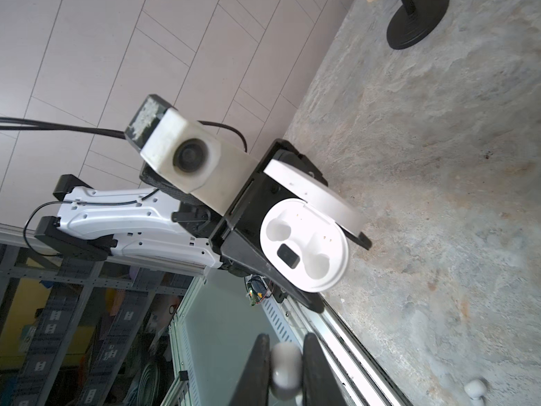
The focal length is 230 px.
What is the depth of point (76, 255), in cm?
38.1
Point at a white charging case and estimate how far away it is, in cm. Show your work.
Position in the image: (295, 226)
Edge pixels: (270, 209), (339, 278)
Apparent span = sqrt((339 - 270)^2 + (278 - 209)^2) = 98 px
True span: about 5.8 cm
Depth = focal length * true span / apparent span = 230 * 5.8 / 98 = 13.6 cm
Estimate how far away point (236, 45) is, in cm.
64.4
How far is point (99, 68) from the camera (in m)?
0.541
